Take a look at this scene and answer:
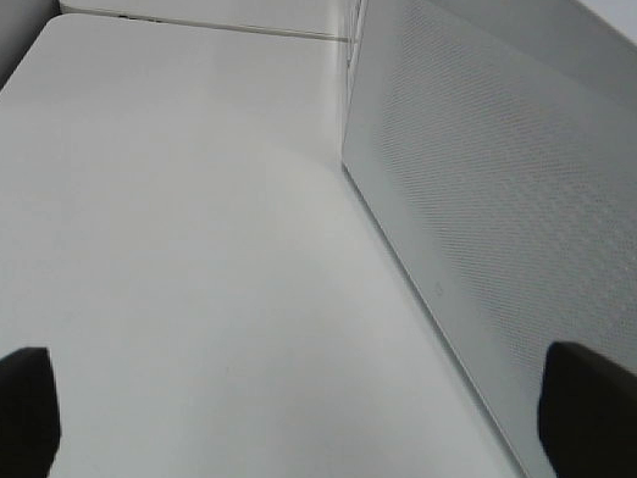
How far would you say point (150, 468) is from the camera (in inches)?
13.47

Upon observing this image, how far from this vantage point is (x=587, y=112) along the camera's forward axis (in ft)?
0.85

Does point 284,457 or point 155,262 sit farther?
point 155,262

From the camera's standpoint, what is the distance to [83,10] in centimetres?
67.8

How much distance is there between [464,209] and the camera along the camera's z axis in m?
0.36

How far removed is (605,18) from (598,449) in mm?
197

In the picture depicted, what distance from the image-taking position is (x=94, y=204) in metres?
0.48

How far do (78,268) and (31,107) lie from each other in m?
0.21

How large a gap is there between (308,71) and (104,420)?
0.40 metres

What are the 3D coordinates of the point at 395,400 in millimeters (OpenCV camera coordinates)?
(49, 102, 382)

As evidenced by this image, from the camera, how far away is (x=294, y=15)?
69.7 centimetres

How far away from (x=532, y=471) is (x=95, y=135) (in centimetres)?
43.0

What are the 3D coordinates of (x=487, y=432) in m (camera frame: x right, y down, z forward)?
(0.103, 0.118, 0.373)

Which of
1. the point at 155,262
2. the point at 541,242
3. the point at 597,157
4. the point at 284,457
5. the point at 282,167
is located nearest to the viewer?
the point at 597,157

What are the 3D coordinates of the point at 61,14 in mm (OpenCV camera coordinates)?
(-303, -266, 706)

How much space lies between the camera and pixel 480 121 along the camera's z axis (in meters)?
0.33

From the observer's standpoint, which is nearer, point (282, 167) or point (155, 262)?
point (155, 262)

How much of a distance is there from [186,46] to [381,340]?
399 mm

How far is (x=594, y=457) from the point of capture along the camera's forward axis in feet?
0.34

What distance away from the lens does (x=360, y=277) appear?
44.6cm

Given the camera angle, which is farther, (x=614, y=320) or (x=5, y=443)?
(x=614, y=320)

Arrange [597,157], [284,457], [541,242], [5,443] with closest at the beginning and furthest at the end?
[5,443] < [597,157] < [541,242] < [284,457]

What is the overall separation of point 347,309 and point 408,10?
20.2 centimetres
